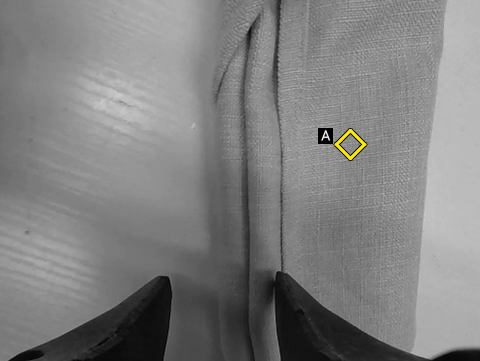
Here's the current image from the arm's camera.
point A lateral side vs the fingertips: right
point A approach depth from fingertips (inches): 2.0
